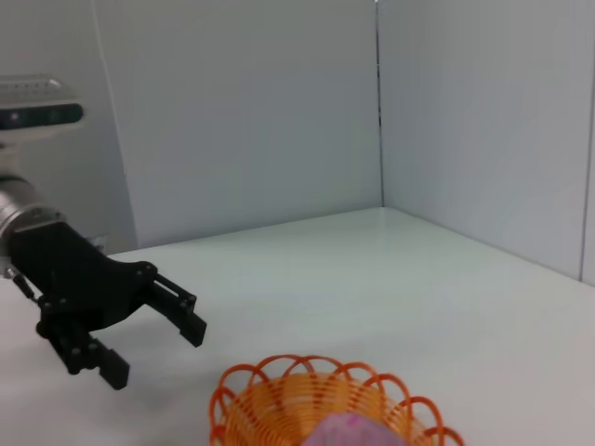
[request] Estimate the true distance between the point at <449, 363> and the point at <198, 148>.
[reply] roughly 20.2 inches
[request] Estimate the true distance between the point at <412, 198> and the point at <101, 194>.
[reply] roughly 22.4 inches
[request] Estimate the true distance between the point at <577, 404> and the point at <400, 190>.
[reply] roughly 21.2 inches
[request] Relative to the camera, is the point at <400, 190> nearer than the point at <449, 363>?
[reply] no
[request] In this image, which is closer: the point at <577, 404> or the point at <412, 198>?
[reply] the point at <577, 404>
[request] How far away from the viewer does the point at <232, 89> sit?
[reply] roughly 32.4 inches
